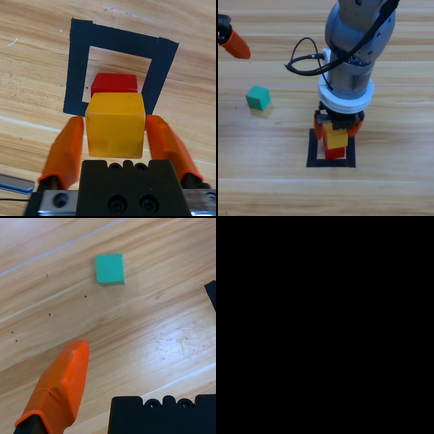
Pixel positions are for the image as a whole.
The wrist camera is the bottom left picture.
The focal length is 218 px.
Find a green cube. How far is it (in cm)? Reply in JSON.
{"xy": [109, 267], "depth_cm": 31.9}
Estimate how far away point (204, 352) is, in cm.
37.7
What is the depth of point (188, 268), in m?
0.363
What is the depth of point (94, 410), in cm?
37.8
